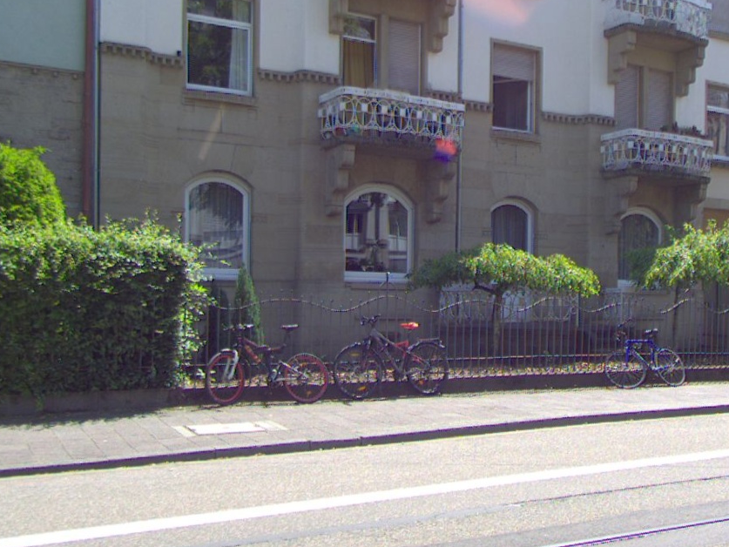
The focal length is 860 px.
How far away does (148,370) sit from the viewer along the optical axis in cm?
1069

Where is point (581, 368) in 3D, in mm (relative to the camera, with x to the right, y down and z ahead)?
(3546, 1480, 13858)

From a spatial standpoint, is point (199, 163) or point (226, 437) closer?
point (226, 437)

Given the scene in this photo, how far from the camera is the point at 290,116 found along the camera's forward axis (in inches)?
707

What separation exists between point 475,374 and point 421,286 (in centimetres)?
637

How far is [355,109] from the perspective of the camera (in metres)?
19.0

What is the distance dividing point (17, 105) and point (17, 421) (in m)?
8.29

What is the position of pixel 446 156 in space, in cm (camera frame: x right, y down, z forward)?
(177, -241, 1844)

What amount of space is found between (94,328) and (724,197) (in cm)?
1910

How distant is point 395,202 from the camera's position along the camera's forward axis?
65.1ft

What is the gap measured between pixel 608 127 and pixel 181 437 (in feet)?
51.8

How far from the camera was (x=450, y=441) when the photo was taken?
28.1 feet

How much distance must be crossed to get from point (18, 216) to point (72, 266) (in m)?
1.22

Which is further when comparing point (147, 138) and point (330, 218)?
point (330, 218)

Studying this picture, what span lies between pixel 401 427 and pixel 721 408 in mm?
4787

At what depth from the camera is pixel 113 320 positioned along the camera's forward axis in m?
10.6

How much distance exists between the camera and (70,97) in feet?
52.5

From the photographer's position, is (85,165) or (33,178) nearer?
(33,178)

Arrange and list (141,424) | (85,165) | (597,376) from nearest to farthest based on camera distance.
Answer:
(141,424)
(597,376)
(85,165)

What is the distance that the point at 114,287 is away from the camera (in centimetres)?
1051

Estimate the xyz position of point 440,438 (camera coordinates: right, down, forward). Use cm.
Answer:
(78, 164, 880)

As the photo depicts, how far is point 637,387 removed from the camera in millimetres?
12877

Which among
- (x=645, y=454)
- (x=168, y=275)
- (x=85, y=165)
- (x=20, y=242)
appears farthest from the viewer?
(x=85, y=165)
